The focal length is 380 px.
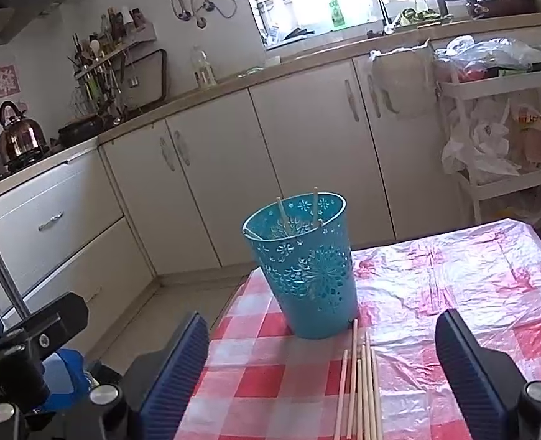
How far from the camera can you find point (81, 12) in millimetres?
1815

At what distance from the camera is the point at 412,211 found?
127.7 centimetres

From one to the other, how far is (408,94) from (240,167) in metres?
0.665

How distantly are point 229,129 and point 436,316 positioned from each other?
1081 mm

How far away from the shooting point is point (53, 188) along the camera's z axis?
1.285m

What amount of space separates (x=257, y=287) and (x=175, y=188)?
0.979 metres

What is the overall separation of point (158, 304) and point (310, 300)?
4.408 feet

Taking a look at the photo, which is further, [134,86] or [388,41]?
[134,86]

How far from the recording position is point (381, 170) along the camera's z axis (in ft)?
4.095

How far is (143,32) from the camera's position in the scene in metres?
1.750

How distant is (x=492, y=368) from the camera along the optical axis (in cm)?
7.9

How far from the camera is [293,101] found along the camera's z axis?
124.1 centimetres

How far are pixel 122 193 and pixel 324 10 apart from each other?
4.097ft

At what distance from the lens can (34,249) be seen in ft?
3.833

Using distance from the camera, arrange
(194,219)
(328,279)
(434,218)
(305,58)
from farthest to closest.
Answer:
(194,219), (434,218), (305,58), (328,279)

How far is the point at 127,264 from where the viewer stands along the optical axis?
1.611 metres

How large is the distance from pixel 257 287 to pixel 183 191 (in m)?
0.963

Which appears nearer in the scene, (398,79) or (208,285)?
(398,79)

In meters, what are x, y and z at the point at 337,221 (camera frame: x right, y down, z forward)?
(0.075, 0.001, 0.426)

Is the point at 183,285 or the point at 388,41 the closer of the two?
the point at 388,41

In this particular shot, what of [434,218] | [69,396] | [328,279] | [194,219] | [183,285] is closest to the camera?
[328,279]

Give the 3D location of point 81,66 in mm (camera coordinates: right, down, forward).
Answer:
(-1083, -842, 1831)

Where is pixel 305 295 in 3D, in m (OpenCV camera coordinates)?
(0.041, 0.090, 0.445)
